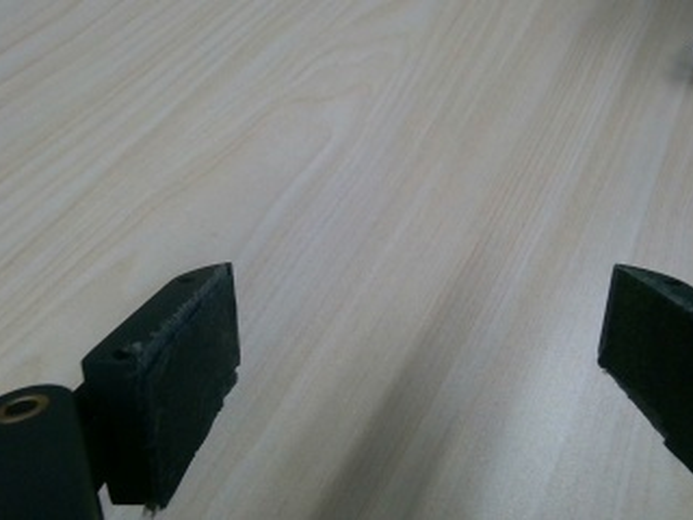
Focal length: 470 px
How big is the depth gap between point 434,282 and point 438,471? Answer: about 26 millimeters
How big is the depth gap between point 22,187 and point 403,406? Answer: about 31 millimeters
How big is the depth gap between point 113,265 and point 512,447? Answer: about 23 millimeters
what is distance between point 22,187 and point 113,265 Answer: about 49 millimeters
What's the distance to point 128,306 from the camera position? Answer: about 157 millimeters
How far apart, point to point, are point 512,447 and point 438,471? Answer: about 24 millimeters
